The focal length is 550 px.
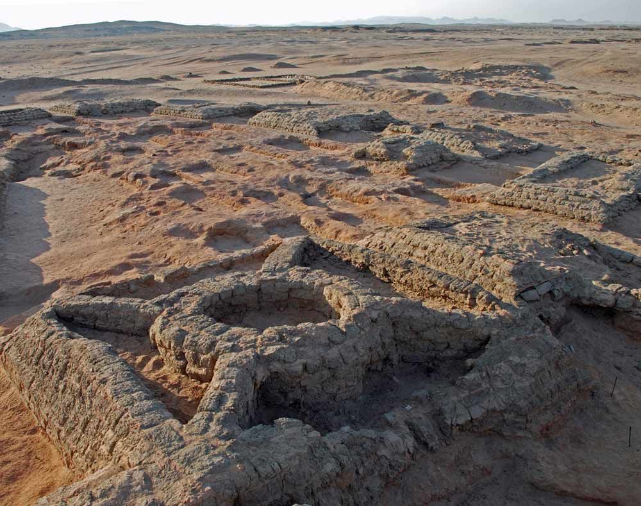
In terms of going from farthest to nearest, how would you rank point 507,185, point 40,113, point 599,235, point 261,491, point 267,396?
1. point 40,113
2. point 507,185
3. point 599,235
4. point 267,396
5. point 261,491

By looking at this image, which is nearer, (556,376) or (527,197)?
(556,376)

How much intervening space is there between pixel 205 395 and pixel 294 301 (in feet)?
5.04

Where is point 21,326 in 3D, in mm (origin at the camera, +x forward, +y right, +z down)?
(4688, -2570, 634)

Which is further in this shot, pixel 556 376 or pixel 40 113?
pixel 40 113

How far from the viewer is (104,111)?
15438 millimetres

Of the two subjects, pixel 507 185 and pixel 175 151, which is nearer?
pixel 507 185

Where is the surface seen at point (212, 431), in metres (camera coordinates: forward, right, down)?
(3.13, -0.62, 1.03)

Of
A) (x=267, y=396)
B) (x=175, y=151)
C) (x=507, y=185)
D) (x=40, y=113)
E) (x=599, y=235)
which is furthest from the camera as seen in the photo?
(x=40, y=113)

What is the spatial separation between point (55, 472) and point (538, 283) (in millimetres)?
4143

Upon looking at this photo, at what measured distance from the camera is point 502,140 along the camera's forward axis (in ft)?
37.5

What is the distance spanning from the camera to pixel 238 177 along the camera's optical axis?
9.77 metres

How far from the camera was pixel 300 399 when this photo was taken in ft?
12.5

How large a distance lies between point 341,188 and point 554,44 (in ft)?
102

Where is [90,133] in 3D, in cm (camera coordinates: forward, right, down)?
(1316, -554, -289)

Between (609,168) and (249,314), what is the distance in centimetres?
740

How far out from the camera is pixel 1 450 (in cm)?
384

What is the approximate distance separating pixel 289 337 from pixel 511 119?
11885mm

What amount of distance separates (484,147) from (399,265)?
657 centimetres

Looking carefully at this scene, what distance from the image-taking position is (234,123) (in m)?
13.7

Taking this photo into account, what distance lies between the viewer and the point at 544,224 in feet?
21.9

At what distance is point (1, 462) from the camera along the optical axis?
3.72 metres

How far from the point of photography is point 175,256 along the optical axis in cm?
662
